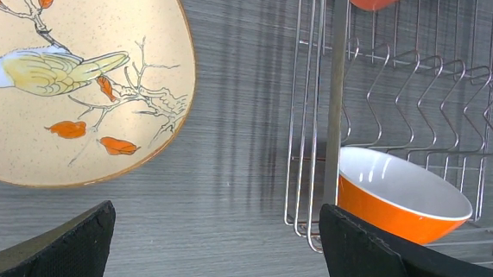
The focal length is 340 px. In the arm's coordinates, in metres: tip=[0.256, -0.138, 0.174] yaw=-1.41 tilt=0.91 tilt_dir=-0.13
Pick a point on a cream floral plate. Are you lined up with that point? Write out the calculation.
Cream floral plate: pixel (74, 76)
Going straight down, the gripper lands at: (158, 186)
Gap right in the image ≈ -0.067 m
Gap up in the image ≈ 0.088 m
Image right, in the arm's axes = (cos(yaw), sin(yaw)) = (cos(-1.41), sin(-1.41)) = (0.160, -0.987)
Image up, in the arm's axes = (-sin(yaw), cos(yaw)) = (0.987, 0.160)
Move = gap right × image right + gap up × image up = -0.067 × (0.160, -0.987) + 0.088 × (0.987, 0.160) = (0.076, 0.080) m
New position = tip + move = (0.256, -0.138) + (0.076, 0.080) = (0.332, -0.058) m
Length of the move = √(0.076² + 0.080²) = 0.110 m
Lined up (within 0.02 m)? 0.110 ≥ 0.02, so no
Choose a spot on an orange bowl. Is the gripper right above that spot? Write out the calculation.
Orange bowl: pixel (395, 210)
Going straight down, the gripper lands at: (158, 186)
Gap right in the image ≈ 0.144 m
Gap up in the image ≈ -0.012 m
Image right, in the arm's axes = (cos(yaw), sin(yaw)) = (cos(-1.41), sin(-1.41)) = (0.160, -0.987)
Image up, in the arm's axes = (-sin(yaw), cos(yaw)) = (0.987, 0.160)
Move = gap right × image right + gap up × image up = 0.144 × (0.160, -0.987) + (-0.012) × (0.987, 0.160) = (0.011, -0.144) m
New position = tip + move = (0.256, -0.138) + (0.011, -0.144) = (0.267, -0.282) m
Length of the move = √(0.011² + (-0.144)²) = 0.144 m
Lined up (within 0.02 m)? 0.144 ≥ 0.02, so no
